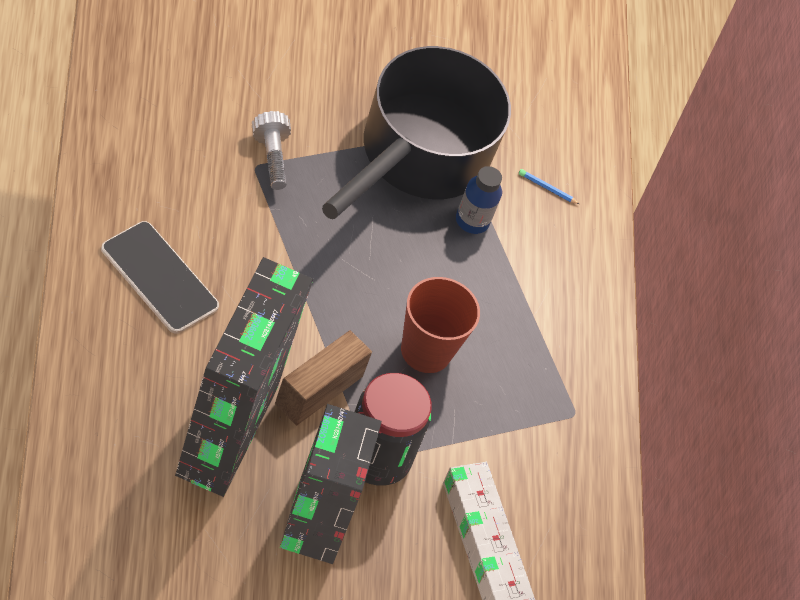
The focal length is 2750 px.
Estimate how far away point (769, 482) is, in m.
3.472
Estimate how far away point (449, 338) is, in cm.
318.9
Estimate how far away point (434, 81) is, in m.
3.481
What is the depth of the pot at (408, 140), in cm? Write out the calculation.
Real size: about 15.1 cm
Opposite edges: (367, 122), (478, 171)
Size in pixels = sqrt((478 - 367)^2 + (171 - 122)^2) = 121 px
Distance from the camera = focal length * real size / size in pixels = 2750 * 15.1 / 121 = 343.2 cm
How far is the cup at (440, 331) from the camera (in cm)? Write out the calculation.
Real size: about 11.4 cm
Opposite edges: (435, 372), (447, 278)
Size in pixels = sqrt((447 - 435)^2 + (372 - 278)^2) = 95 px
Distance from the camera = focal length * real size / size in pixels = 2750 * 11.4 / 95 = 330.0 cm
